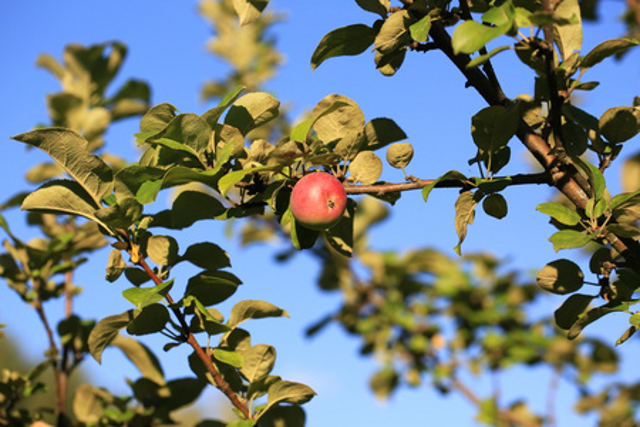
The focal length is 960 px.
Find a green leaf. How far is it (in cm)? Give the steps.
Pixel: (74, 160)
Edge pixels: (36, 130), (113, 191)
Size in pixels = √((113 - 36)² + (191 - 130)²) = 98 px
True size ≈ 10.5 cm
Depth = focal length × true size / size in pixels = 960 × 10.5 / 98 = 102.9 cm
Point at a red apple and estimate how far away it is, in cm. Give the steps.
Pixel: (319, 201)
Edge pixels: (310, 228), (326, 172)
Size in pixels = √((326 - 310)² + (228 - 172)²) = 58 px
True size ≈ 5.7 cm
Depth = focal length × true size / size in pixels = 960 × 5.7 / 58 = 94.3 cm
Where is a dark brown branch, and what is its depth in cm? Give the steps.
Pixel: (443, 184)
Edge pixels: (346, 190), (549, 177)
Size in pixels = √((549 - 346)² + (190 - 177)²) = 203 px
True size ≈ 20.5 cm
Depth = focal length × true size / size in pixels = 960 × 20.5 / 203 = 96.9 cm
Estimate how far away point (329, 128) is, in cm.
102.7
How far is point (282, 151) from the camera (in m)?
0.964
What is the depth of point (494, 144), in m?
0.986
